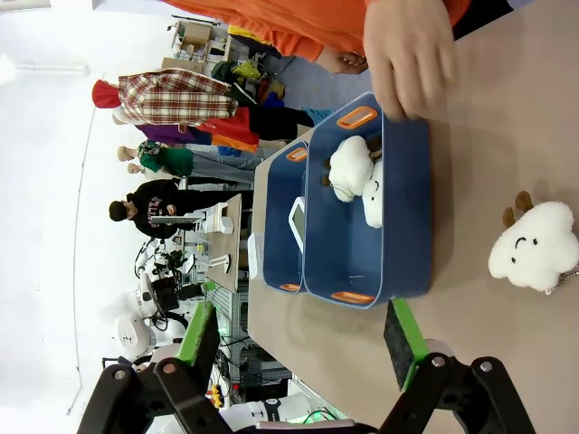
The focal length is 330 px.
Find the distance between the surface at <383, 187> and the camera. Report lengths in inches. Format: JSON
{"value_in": 14.2}
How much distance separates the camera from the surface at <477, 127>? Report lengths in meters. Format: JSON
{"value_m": 0.342}
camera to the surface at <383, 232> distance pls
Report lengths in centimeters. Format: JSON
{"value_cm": 35.4}
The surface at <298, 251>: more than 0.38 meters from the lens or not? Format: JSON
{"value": true}
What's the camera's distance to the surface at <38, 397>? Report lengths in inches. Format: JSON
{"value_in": 126.4}
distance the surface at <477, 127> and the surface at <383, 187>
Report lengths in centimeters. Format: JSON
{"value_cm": 14.4}
